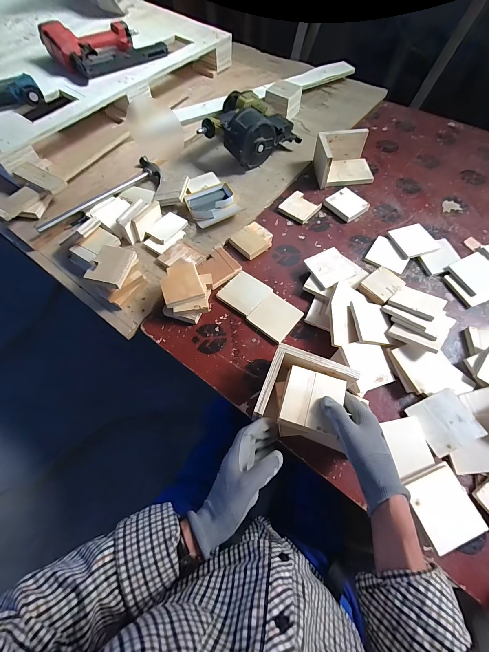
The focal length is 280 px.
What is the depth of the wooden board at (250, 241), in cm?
70.1
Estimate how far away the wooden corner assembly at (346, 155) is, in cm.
79.1
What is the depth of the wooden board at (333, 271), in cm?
63.3
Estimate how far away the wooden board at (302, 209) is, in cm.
75.7
